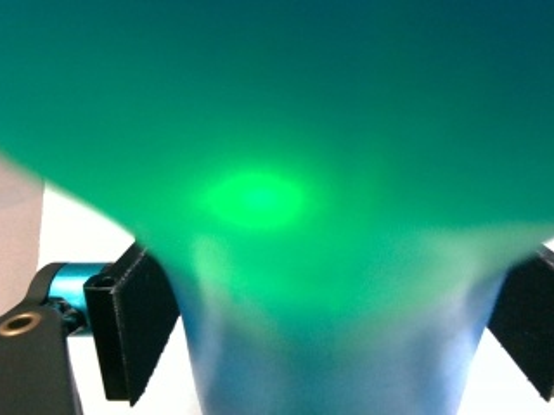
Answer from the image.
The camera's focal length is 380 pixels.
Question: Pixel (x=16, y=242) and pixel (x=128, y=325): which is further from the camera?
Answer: Pixel (x=16, y=242), by depth.

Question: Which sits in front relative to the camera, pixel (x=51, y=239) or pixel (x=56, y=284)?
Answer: I'd say pixel (x=56, y=284).

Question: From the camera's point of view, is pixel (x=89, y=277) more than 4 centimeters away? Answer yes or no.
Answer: yes

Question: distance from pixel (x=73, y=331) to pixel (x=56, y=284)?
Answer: They're about 1.1 centimeters apart.

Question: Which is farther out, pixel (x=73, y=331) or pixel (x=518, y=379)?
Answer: Probably pixel (x=518, y=379).

